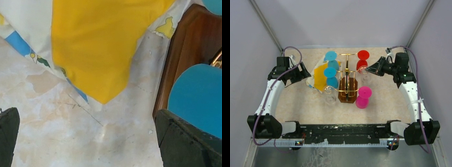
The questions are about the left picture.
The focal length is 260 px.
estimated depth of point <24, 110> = 12.1 inches
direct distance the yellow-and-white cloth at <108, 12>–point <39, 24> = 3.2 inches
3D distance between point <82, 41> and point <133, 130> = 7.1 inches
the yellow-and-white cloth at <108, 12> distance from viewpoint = 11.5 inches
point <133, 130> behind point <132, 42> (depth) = 3.9 inches
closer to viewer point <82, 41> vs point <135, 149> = point <82, 41>
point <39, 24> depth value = 10.4 inches
